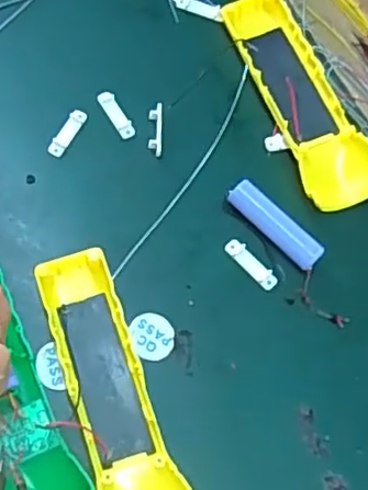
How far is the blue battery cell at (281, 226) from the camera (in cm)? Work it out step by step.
Edge pixels: (233, 187), (317, 263)
Physical span ~ 7.1 cm
Span in pixels = sqrt((317 - 233)**2 + (263 - 187)**2) = 113 px
Focal length ~ 670 px
Distance = focal length * physical span / span in pixels = 670 * 7.1 / 113 = 42.1 cm
